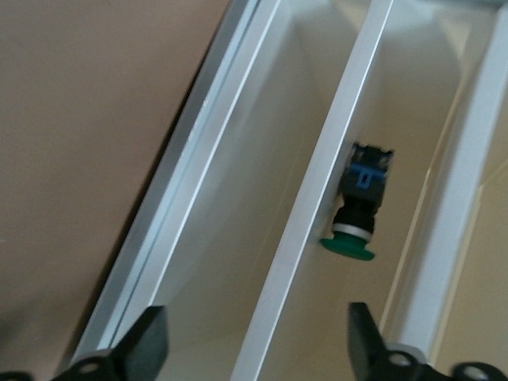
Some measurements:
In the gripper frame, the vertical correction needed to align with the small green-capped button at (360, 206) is 1.4 in up.
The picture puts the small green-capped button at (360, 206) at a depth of 9.4 in.
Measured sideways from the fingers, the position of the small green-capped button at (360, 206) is 2.3 in to the right.
